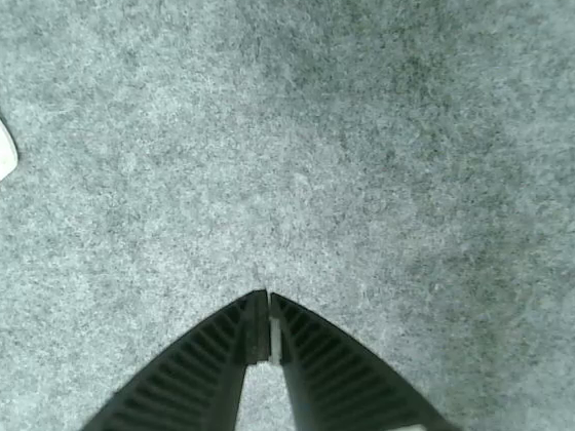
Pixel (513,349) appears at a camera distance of 21.9 cm.
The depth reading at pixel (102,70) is 16.5 cm.
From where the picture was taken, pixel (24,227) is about 18.6 cm away.
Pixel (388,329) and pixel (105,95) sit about 15.4 cm from each other.
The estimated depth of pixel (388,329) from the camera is 21.5 cm.
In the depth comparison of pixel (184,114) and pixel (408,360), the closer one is pixel (184,114).
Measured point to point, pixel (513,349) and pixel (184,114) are 18.1 cm apart.
